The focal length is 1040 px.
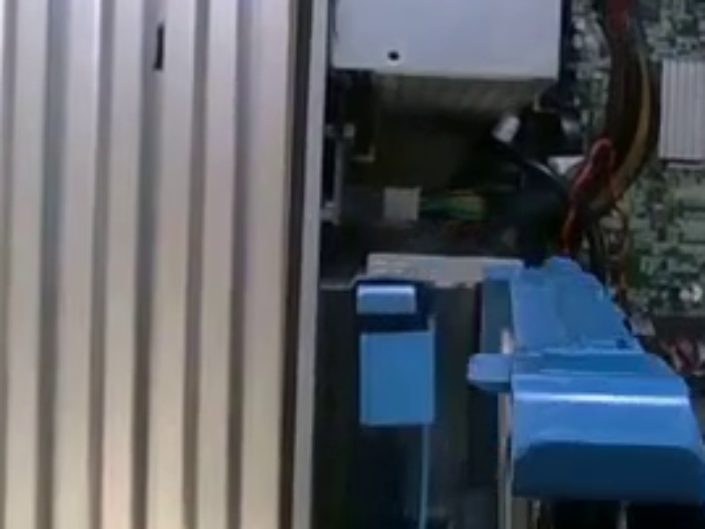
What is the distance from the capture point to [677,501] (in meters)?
0.108

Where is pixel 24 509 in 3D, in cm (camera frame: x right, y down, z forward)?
(-14.1, 10.6, 47.7)

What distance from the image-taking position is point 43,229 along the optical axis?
1.545 feet

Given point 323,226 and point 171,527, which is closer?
point 323,226

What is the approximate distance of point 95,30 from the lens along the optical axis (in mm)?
466

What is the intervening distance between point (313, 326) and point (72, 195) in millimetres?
212

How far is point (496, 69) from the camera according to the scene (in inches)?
11.31

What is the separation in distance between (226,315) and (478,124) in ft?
0.566

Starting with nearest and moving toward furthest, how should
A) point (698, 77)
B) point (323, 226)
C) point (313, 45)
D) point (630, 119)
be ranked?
point (313, 45), point (323, 226), point (630, 119), point (698, 77)

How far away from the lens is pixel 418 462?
0.323 meters

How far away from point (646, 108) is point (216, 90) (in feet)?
0.639

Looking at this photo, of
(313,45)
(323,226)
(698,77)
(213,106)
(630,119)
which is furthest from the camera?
(213,106)

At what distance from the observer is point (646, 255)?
0.437m

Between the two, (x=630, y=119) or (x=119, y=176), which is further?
(x=119, y=176)

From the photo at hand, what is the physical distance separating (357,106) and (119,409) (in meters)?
0.222

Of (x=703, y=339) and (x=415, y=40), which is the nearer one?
(x=415, y=40)

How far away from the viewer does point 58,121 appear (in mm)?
469

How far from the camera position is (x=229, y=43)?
1.523ft

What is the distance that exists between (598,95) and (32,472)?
0.292 m

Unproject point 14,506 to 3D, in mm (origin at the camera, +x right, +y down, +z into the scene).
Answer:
(-145, 105, 477)

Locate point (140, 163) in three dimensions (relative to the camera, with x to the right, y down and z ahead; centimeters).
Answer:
(-9.2, -4.5, 46.9)

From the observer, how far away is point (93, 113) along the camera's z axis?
46.8 centimetres

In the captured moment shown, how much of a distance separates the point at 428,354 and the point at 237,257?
0.618ft
